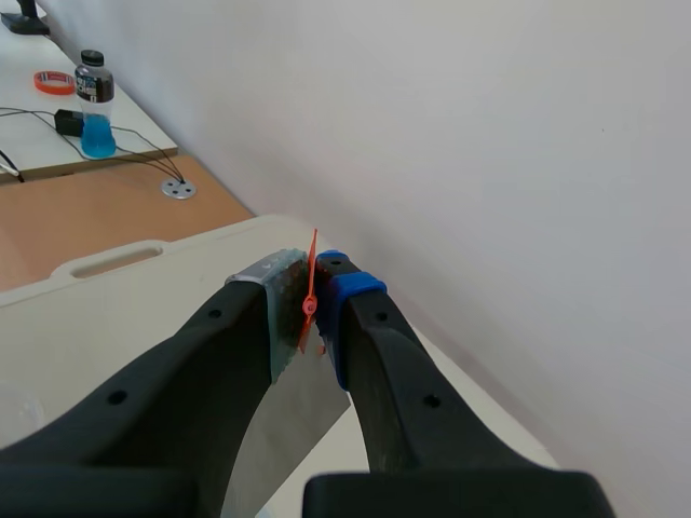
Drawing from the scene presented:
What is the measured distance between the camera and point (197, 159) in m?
1.058

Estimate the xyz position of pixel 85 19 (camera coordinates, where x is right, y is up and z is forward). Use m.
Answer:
(-0.761, 0.676, 1.189)

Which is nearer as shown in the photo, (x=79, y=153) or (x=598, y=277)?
(x=598, y=277)

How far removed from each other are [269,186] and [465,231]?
45.3 cm

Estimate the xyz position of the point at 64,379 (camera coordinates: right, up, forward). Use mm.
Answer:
(-268, -114, 387)

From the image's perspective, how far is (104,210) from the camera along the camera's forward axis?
834 millimetres

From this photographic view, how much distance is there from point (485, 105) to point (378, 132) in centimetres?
18.3

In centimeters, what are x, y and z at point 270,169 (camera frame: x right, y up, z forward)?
(-17.2, 18.2, 89.0)

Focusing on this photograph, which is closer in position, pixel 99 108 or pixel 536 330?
pixel 536 330

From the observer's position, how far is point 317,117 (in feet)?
2.480

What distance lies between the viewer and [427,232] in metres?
0.690

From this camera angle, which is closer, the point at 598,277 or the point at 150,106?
the point at 598,277

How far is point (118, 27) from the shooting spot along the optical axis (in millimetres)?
1089

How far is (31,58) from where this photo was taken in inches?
43.58

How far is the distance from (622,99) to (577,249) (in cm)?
18.6

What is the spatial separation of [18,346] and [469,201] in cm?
56.3

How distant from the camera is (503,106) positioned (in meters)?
0.545

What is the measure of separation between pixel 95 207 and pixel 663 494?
106.8cm

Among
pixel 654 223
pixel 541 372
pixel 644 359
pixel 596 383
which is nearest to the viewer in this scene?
pixel 654 223

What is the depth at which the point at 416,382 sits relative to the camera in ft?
0.225

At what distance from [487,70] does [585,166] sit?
0.572 feet

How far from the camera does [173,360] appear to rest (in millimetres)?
71

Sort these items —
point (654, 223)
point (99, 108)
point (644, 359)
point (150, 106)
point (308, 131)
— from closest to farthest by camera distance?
point (654, 223)
point (644, 359)
point (308, 131)
point (99, 108)
point (150, 106)
